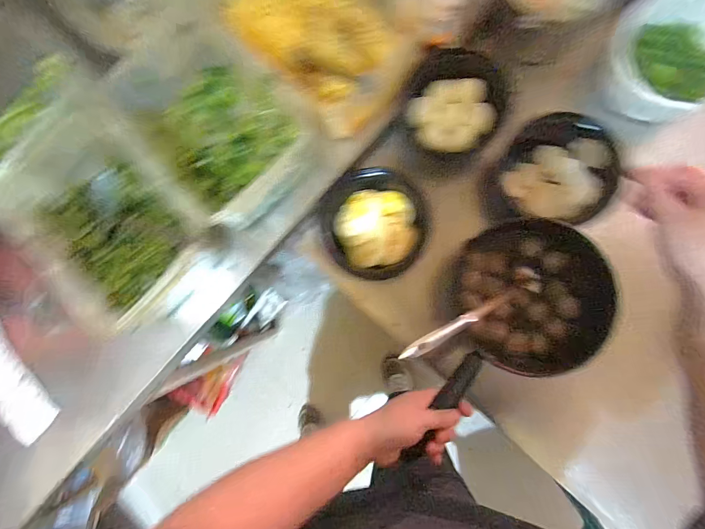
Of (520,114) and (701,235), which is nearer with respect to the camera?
(701,235)

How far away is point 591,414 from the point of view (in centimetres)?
52.5

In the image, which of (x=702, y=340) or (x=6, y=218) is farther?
(x=6, y=218)

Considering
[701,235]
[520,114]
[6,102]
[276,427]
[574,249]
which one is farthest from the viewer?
[276,427]

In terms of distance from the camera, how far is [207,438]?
130.9 centimetres

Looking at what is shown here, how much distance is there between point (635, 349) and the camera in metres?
0.434

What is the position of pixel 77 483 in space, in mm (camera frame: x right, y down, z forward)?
(-815, 650, 983)

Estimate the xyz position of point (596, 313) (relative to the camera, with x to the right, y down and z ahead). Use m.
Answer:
(0.324, 0.065, 0.439)

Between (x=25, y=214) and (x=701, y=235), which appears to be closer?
(x=701, y=235)

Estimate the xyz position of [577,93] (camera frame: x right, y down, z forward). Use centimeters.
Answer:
(38.8, -29.6, 57.3)

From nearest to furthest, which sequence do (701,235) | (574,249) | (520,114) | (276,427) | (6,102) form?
(701,235), (574,249), (520,114), (6,102), (276,427)

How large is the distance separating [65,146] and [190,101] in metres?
0.224

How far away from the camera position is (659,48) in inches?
18.77

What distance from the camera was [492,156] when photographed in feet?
1.773

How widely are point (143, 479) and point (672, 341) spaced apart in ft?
5.096

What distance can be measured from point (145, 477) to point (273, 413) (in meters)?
0.489

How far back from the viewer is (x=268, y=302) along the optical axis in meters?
1.210

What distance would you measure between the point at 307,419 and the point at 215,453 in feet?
1.309

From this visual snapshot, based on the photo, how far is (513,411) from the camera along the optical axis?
2.173 feet

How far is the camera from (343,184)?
0.556 meters

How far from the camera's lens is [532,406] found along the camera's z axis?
0.626 m

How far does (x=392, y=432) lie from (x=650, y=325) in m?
0.337

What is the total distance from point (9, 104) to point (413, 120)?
2.320 ft
